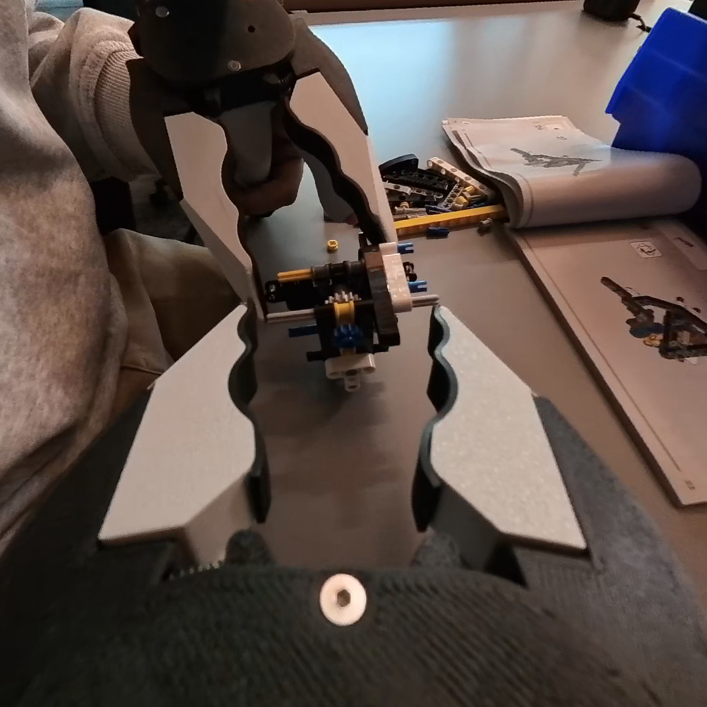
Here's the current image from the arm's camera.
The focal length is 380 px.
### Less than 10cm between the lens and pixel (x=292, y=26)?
nope

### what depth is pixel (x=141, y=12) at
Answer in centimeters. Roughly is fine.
17cm

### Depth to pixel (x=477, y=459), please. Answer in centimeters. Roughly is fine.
7cm

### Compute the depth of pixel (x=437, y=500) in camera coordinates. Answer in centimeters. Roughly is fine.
7cm

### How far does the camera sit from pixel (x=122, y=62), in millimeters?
236mm

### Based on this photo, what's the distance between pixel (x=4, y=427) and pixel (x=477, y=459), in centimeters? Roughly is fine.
18cm

